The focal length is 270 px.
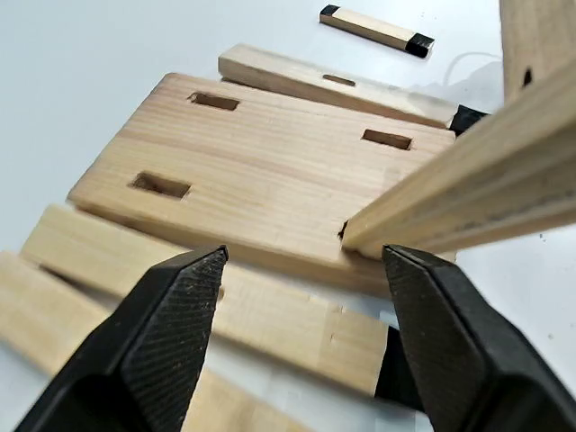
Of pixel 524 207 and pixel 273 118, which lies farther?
pixel 273 118

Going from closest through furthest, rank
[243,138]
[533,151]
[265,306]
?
[533,151] → [265,306] → [243,138]

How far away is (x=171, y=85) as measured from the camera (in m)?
0.22

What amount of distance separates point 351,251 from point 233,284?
0.07 meters

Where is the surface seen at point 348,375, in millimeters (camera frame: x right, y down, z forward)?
(25, 68, 131)

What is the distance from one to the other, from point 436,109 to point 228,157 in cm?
18.1

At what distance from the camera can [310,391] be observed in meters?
0.14

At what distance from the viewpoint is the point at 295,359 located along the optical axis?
0.13 metres

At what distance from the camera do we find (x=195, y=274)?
7.5 centimetres

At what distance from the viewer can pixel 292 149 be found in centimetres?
19.8

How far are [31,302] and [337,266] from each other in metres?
0.17

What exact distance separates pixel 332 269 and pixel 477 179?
94 mm

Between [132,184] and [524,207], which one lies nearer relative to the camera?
[524,207]

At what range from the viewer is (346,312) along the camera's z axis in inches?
5.74

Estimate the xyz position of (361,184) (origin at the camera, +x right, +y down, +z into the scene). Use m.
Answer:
(0.045, -0.033, 0.186)

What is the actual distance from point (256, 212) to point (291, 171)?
4.1 cm

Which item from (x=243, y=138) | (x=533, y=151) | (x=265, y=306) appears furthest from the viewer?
(x=243, y=138)

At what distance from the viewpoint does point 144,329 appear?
0.178ft

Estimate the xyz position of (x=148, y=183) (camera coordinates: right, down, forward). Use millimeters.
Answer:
(-98, -34, 183)

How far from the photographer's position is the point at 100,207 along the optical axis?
16.8 cm

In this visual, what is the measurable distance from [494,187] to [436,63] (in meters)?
0.31

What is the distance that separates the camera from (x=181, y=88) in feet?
0.73

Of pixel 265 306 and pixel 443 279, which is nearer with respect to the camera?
pixel 443 279
